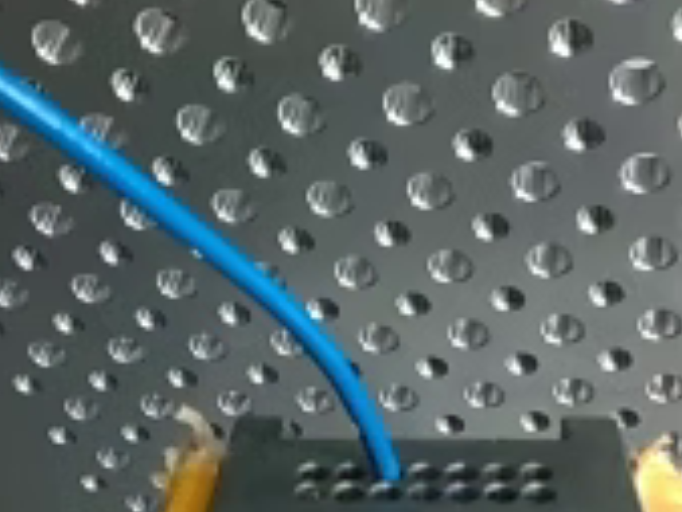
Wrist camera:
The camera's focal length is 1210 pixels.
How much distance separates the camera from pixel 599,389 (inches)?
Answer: 10.4 inches
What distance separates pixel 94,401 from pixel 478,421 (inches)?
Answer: 3.7 inches
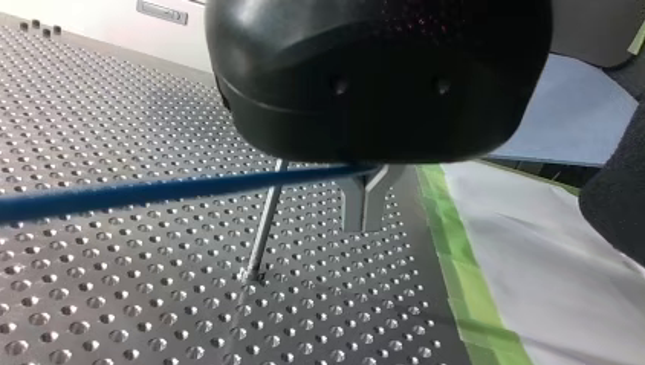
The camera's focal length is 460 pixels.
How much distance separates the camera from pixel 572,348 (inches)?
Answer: 14.0 inches
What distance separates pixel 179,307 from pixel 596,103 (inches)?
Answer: 38.3 inches
